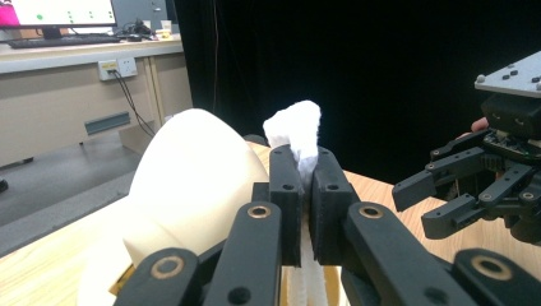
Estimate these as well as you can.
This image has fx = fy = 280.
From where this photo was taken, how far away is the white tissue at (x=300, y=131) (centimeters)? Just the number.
10.4
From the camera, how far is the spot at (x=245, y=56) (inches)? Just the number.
61.1
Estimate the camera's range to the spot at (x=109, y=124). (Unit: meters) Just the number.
1.417
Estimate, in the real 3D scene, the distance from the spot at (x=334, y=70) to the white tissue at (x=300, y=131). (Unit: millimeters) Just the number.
1279
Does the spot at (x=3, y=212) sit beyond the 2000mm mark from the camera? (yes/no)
No.
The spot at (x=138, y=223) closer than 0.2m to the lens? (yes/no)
Yes.
